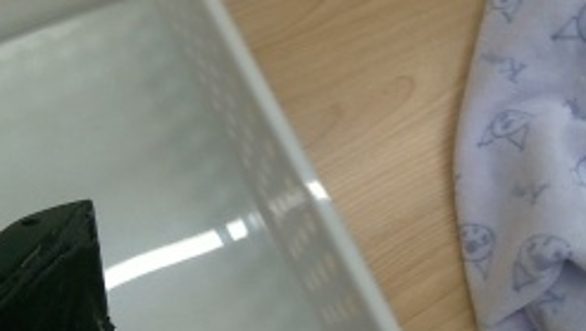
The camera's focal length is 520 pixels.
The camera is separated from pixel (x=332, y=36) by 27.3cm.
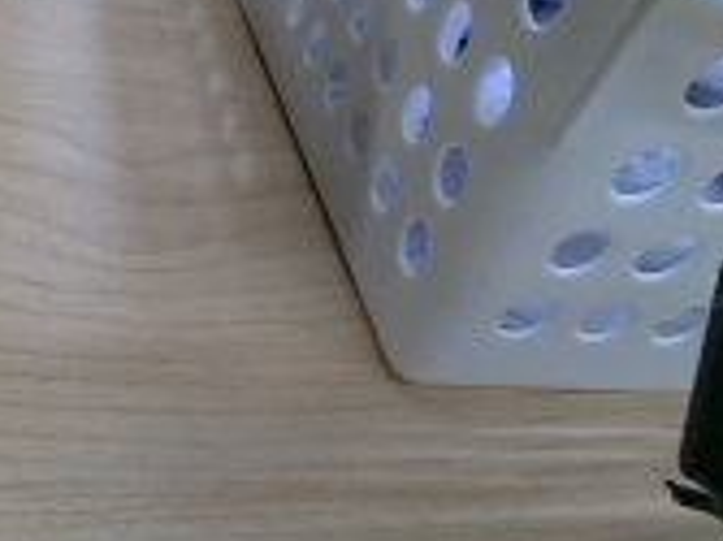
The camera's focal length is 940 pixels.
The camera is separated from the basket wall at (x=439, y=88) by 15.4cm.
